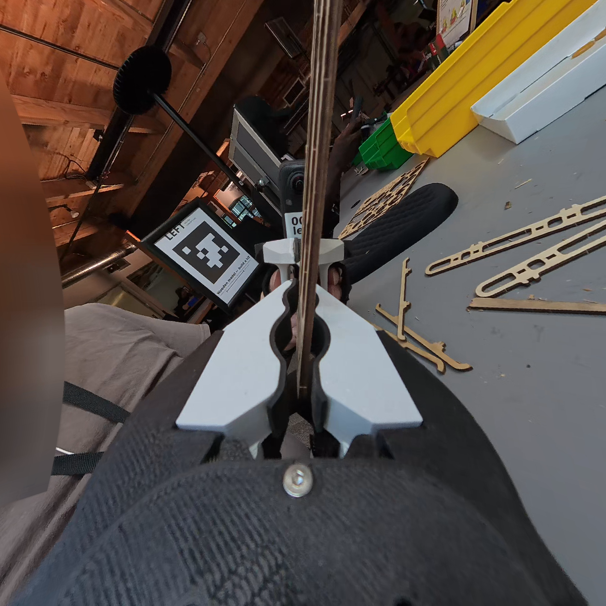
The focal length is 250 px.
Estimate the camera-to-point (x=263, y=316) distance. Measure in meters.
0.103
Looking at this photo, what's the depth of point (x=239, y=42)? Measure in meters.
3.937
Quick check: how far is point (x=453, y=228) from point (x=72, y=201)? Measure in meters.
5.979
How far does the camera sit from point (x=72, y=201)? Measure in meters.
4.322
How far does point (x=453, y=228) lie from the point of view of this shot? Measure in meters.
0.271
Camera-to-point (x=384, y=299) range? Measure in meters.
0.274
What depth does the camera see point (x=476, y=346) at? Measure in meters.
0.159
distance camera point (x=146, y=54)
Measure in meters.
1.363
